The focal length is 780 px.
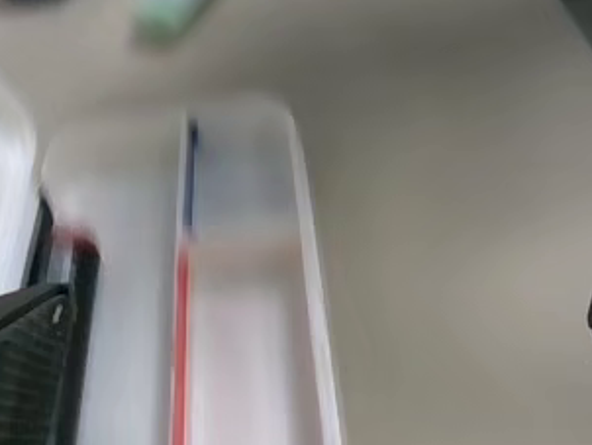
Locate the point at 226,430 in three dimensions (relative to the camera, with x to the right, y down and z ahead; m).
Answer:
(-0.018, 0.054, 0.199)

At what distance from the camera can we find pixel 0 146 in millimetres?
227

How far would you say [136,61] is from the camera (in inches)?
12.30

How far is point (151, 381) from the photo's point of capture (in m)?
0.21

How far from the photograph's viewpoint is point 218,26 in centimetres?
32.6

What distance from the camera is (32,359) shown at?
3.36 inches

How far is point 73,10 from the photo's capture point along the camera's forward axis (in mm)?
348

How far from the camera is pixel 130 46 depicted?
32.2cm

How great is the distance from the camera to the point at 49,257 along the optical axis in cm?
22.7

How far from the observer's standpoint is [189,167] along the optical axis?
25.7 centimetres

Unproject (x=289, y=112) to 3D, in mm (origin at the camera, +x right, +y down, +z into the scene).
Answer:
(-3, -39, 275)

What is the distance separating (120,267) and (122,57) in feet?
0.37

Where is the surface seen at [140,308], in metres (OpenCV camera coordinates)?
(-0.046, 0.026, 0.226)
